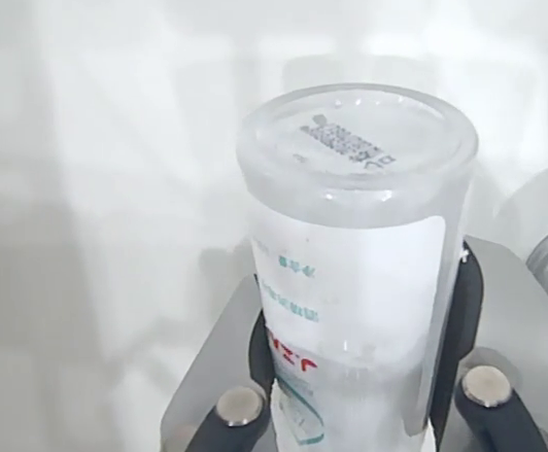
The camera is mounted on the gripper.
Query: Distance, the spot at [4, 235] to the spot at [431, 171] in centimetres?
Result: 14.9 centimeters
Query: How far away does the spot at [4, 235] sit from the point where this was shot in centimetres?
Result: 17.5 centimeters
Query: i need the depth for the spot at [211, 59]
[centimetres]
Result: 13.7 centimeters
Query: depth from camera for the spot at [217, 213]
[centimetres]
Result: 15.2 centimeters
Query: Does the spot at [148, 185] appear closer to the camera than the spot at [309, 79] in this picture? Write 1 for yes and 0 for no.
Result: 0
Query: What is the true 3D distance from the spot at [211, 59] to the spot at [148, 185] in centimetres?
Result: 4.2 centimeters
